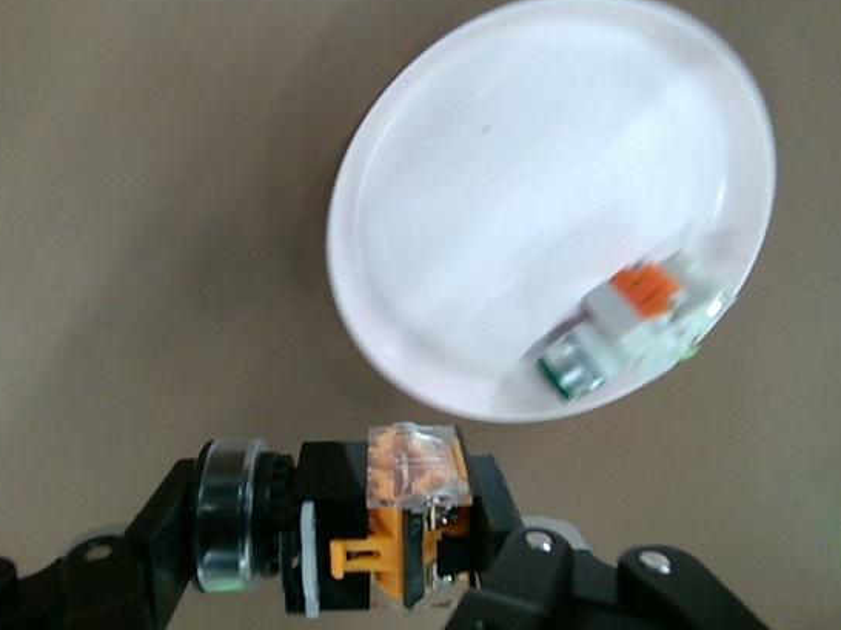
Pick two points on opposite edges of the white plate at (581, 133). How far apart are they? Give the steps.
True span ≈ 19.4 cm
Opposite edges: (380, 371), (715, 35)
Apparent span = sqrt((715 - 380)^2 + (371 - 35)^2) = 474 px
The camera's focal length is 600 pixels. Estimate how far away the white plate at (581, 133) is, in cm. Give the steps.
Distance from the camera = focal length * true span / apparent span = 600 * 19.4 / 474 = 24.6 cm
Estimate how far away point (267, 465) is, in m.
0.14
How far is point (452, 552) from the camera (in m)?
0.13
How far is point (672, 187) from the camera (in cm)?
26.1
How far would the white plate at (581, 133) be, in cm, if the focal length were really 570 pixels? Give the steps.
Distance from the camera = focal length * true span / apparent span = 570 * 19.4 / 474 = 23.3 cm
